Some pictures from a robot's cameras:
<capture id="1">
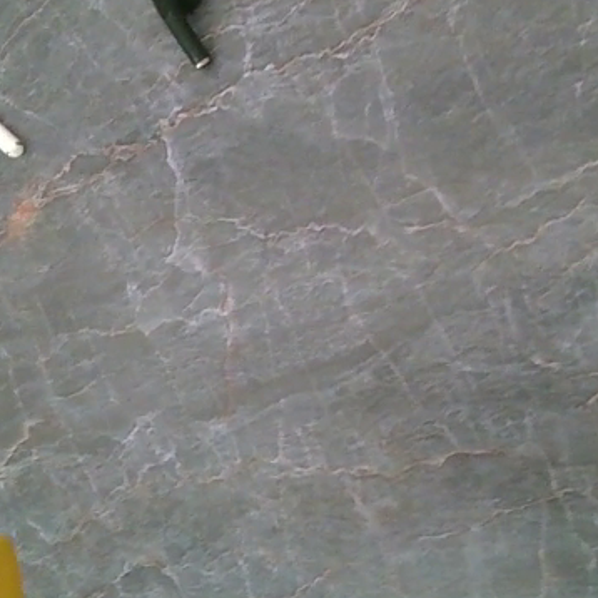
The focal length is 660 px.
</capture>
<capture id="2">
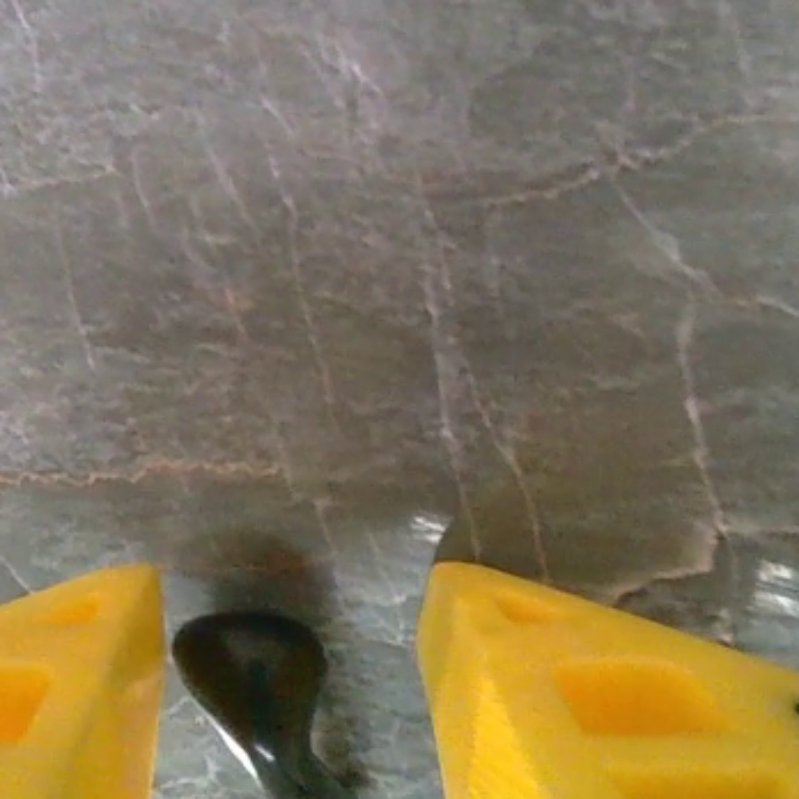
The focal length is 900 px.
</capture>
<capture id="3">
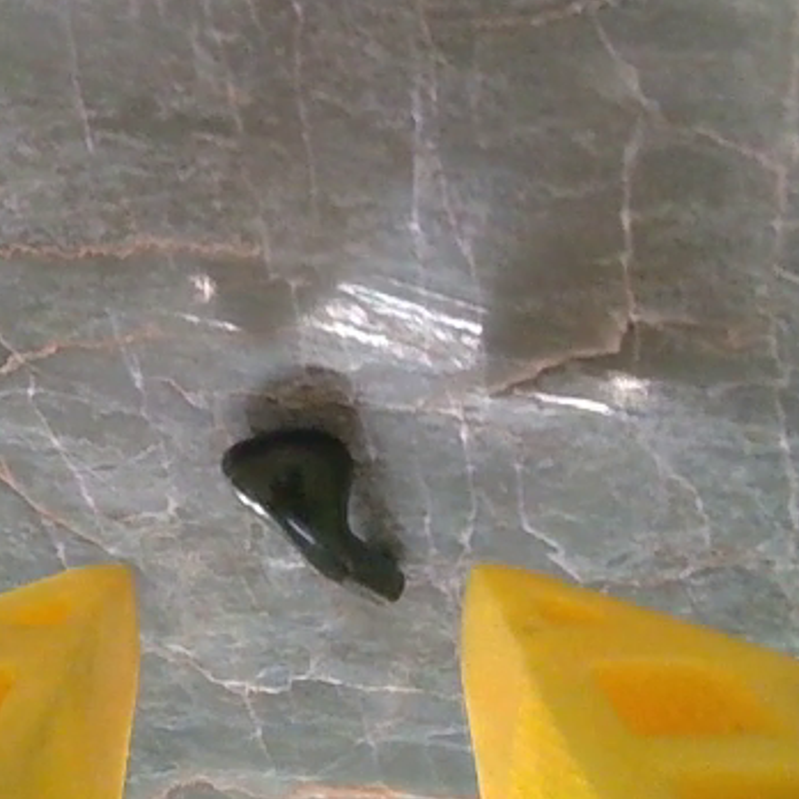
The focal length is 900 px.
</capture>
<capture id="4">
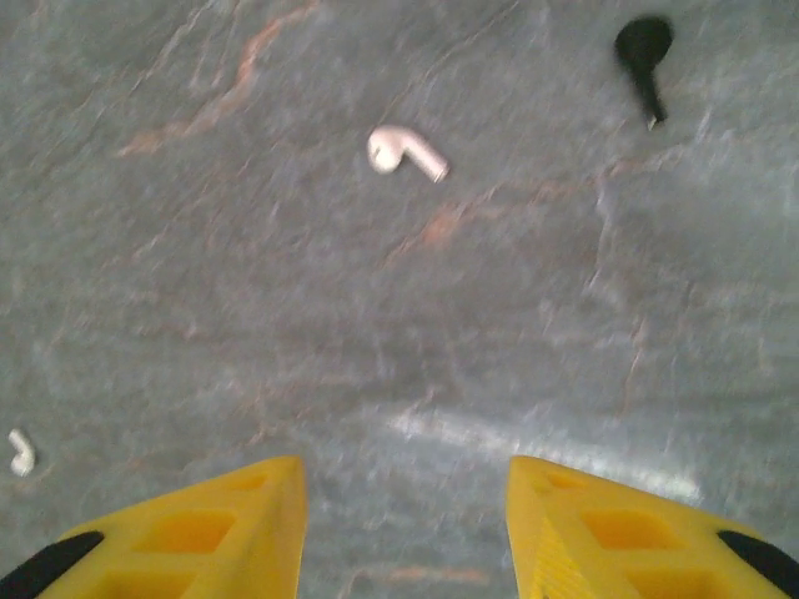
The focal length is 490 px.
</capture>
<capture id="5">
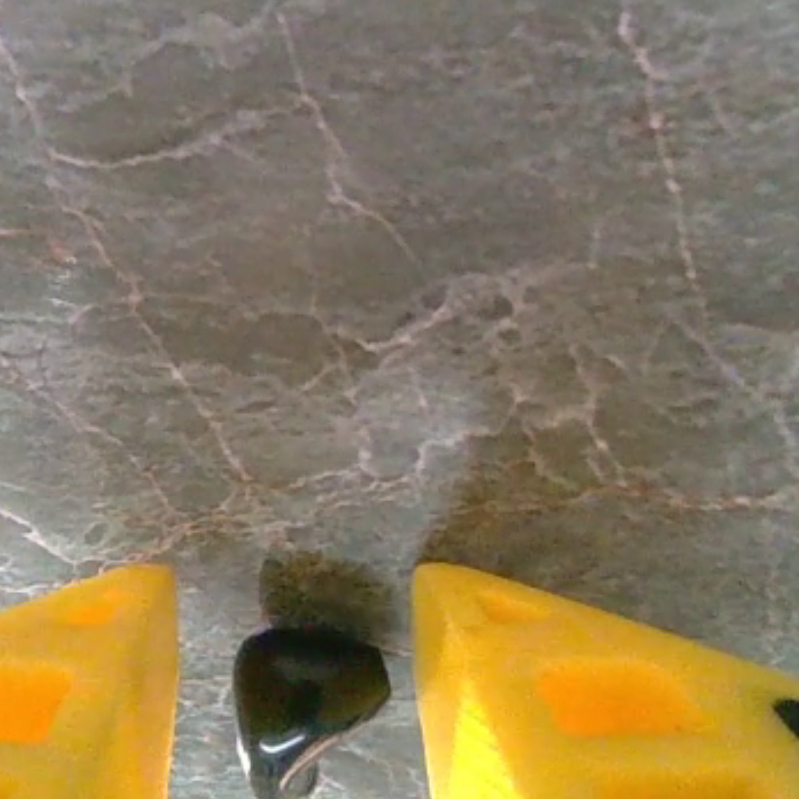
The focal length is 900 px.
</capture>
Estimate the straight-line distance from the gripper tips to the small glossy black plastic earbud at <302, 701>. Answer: 0.010m
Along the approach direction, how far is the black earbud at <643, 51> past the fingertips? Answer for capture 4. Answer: 0.099m
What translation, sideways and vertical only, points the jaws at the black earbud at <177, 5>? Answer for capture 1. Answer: left 0.042m / up 0.072m
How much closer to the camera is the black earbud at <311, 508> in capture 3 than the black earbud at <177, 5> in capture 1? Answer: 0.083m
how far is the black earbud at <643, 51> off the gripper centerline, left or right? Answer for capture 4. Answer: right 0.074m
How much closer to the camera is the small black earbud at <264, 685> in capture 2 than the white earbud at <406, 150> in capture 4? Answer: 0.099m
